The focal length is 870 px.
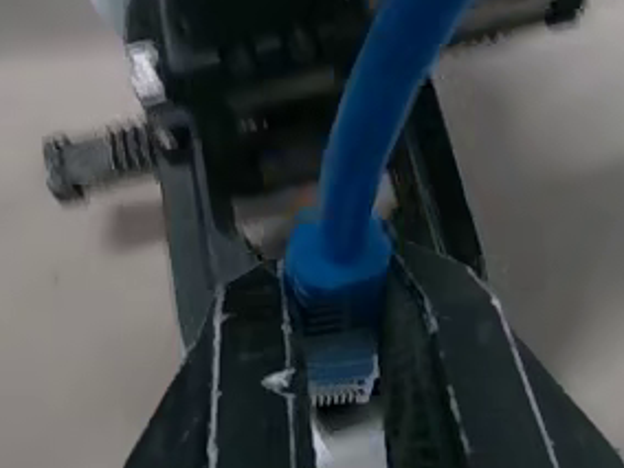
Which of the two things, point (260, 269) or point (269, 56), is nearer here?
point (260, 269)

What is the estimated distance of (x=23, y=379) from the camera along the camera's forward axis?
15.8 cm

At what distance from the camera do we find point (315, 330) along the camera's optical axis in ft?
0.301

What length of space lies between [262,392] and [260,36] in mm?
67

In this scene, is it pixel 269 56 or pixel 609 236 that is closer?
pixel 269 56

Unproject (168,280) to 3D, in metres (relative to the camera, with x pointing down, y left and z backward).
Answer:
(0.009, 0.028, -0.166)

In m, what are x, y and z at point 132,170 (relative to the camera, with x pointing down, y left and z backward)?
(-0.012, 0.034, -0.164)

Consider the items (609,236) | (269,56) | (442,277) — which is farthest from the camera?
(609,236)

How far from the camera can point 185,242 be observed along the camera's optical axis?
5.43 inches

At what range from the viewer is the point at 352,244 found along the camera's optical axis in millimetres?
84

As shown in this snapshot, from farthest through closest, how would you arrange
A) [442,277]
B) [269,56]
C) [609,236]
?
[609,236], [269,56], [442,277]

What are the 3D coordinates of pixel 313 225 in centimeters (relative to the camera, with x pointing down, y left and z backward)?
(-0.1, 0.0, -8.8)

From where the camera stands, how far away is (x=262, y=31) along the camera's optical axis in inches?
4.83

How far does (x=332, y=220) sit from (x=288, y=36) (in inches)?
1.96

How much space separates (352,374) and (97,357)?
0.074m

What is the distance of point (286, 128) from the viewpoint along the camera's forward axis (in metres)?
0.140

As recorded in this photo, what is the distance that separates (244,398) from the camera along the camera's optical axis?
0.070m

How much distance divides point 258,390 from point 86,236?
0.113m

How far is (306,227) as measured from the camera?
0.289ft

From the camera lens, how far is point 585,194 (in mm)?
170
